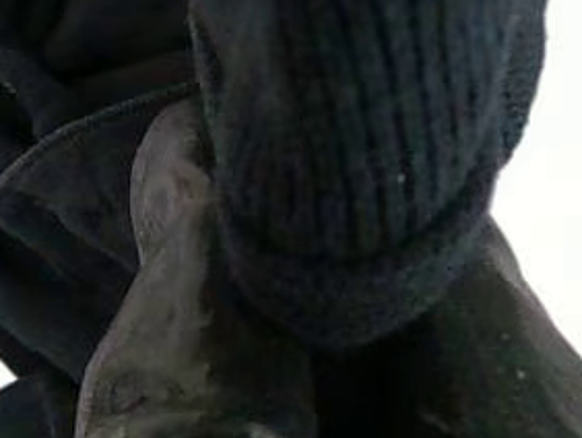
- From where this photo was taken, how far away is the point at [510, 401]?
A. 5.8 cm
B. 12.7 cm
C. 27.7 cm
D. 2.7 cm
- A.
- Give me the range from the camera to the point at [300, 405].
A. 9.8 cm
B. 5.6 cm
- B.
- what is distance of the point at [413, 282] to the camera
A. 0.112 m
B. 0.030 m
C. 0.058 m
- C.
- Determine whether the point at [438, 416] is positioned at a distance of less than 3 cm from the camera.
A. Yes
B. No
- B.
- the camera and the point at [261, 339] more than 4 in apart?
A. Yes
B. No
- B.
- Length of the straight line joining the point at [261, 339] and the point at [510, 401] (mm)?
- 17 mm.
